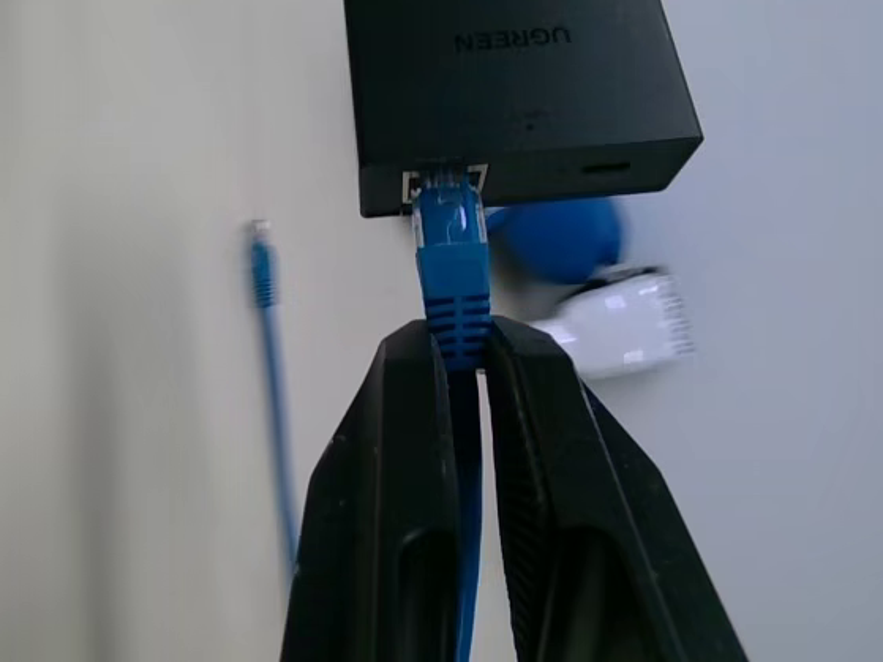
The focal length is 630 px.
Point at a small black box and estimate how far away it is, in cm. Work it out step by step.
Position in the image: (523, 60)
Opposite edges: (352, 86), (678, 60)
Size in pixels = sqrt((678 - 352)^2 + (86 - 60)^2) = 327 px
Real size: about 5.5 cm
Depth = focal length * real size / size in pixels = 630 * 5.5 / 327 = 10.6 cm
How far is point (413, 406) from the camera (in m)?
0.071
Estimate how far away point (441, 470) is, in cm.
6.2
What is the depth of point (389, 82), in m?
0.102
